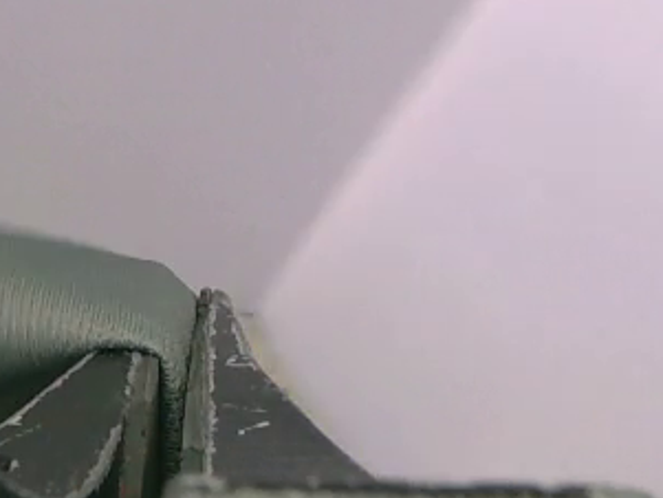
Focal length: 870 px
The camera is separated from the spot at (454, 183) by 954 mm.
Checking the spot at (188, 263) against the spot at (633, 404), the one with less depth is the spot at (633, 404).
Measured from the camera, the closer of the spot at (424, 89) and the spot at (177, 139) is the spot at (177, 139).
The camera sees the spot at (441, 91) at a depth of 957 mm.
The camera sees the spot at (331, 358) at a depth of 1071 mm.
